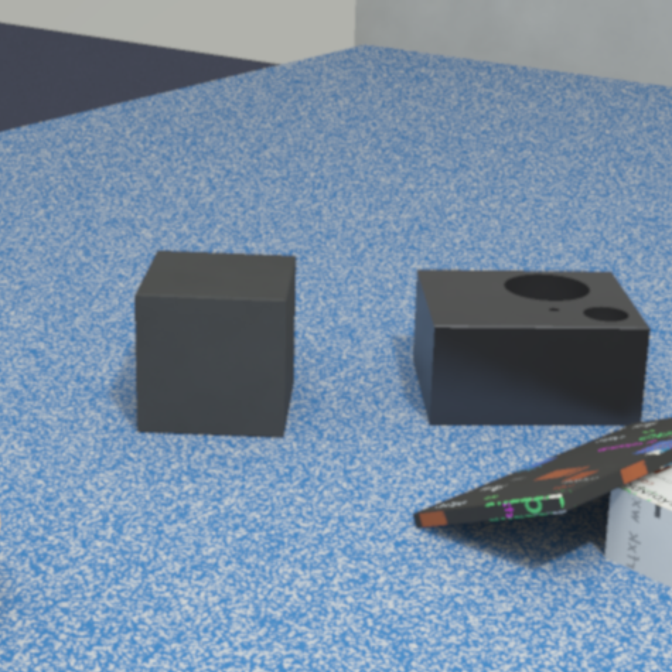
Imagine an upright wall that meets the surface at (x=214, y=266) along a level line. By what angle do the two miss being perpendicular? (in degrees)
0
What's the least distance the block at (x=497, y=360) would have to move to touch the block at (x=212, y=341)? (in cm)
5.5
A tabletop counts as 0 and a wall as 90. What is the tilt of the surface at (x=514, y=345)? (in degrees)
90
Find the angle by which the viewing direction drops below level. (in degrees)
20
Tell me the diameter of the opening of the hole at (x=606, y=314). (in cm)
1.9
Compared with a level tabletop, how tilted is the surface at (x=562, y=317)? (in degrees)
1
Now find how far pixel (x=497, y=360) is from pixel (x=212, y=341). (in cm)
11.7
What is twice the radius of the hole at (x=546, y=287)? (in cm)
3.8
